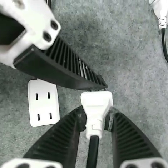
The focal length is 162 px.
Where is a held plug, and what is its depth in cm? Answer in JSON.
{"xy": [95, 105], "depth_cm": 12.3}
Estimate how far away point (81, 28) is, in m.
0.215
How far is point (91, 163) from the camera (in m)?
0.102
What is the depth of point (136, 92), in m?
0.231
